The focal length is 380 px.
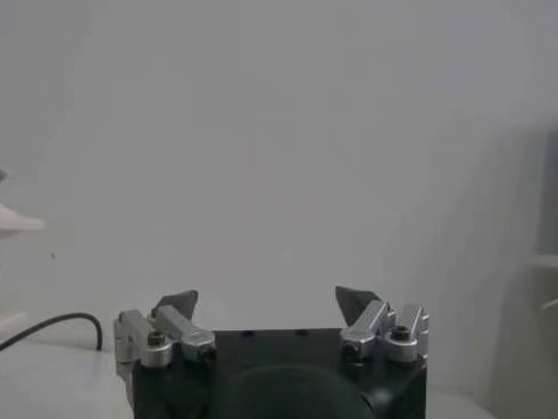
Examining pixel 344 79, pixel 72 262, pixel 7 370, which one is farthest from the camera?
pixel 344 79

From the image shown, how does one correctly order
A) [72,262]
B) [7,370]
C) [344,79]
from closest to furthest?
1. [7,370]
2. [72,262]
3. [344,79]

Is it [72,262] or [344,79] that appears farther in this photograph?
[344,79]

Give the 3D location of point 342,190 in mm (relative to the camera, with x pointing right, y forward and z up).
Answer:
(97, 586, 29)

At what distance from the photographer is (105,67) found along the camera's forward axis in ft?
1.83

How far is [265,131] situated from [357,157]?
0.15 metres

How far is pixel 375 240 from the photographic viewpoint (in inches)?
23.17

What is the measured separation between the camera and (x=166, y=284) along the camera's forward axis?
541 mm

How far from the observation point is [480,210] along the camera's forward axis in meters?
0.61

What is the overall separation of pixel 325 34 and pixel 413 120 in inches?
7.57

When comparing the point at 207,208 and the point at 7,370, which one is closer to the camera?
the point at 7,370

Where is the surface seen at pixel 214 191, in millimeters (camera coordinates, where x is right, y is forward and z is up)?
(-98, 561, 26)

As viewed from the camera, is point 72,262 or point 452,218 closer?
point 72,262

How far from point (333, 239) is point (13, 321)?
0.44 m

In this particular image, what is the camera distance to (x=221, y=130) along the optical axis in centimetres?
56.8

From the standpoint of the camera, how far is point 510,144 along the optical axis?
0.62m

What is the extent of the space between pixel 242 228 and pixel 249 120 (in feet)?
0.54

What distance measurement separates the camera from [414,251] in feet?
1.96

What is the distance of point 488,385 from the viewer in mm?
593

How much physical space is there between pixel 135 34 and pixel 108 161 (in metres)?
0.20

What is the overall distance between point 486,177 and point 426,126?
0.13m

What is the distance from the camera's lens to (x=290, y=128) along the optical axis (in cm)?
58.1

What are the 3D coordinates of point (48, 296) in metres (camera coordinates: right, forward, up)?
(-0.337, 0.523, -0.127)
